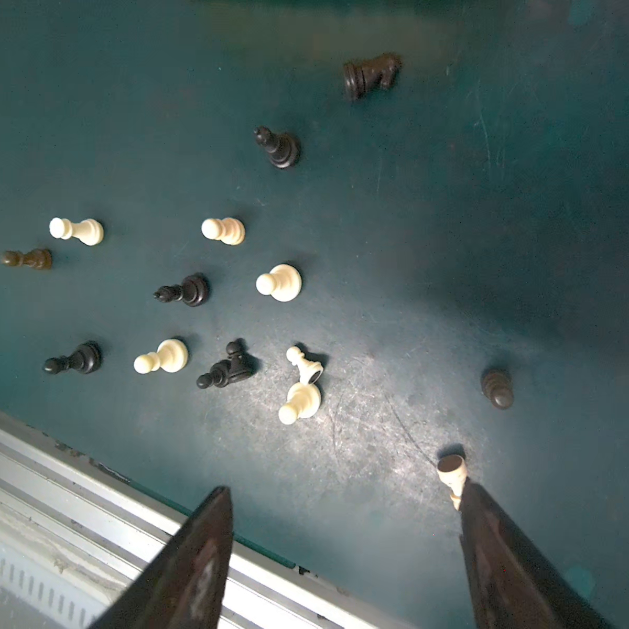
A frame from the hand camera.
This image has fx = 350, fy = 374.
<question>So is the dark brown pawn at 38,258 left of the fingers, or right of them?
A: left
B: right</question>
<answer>A</answer>
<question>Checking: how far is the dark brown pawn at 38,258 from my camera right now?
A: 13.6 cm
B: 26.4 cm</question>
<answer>B</answer>
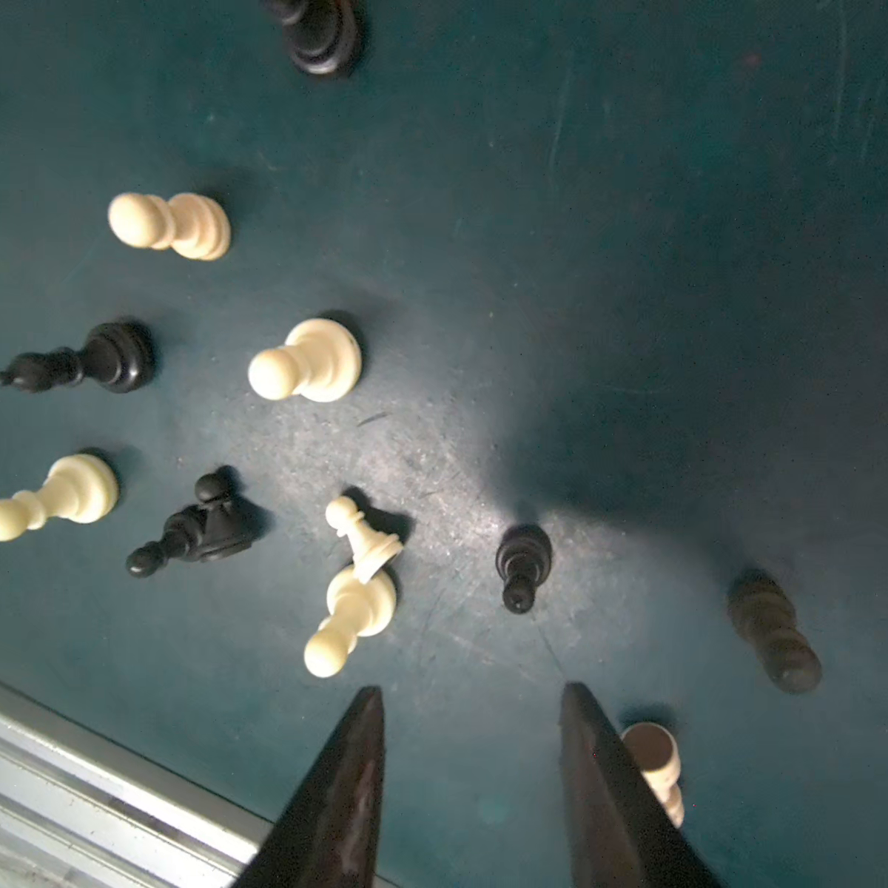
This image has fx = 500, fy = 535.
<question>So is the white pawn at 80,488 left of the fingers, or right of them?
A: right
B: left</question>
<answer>B</answer>
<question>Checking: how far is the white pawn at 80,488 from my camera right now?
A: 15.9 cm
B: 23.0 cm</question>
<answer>A</answer>
